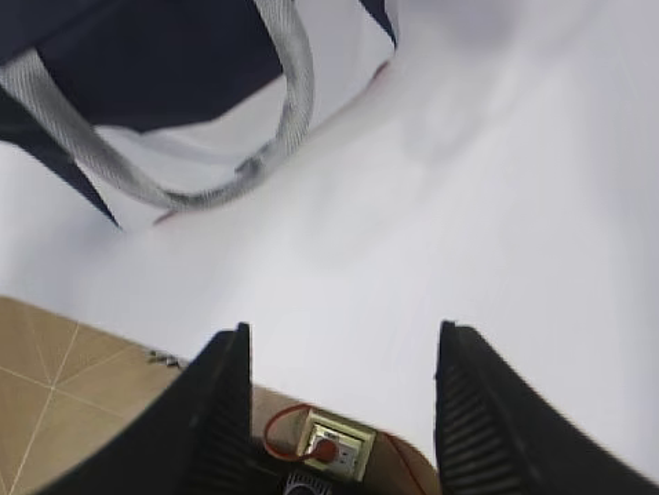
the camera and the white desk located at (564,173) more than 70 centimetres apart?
no
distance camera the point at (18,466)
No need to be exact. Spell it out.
one hundred forty-one centimetres
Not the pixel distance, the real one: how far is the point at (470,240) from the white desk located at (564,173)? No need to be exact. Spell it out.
seven centimetres
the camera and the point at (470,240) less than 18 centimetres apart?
no
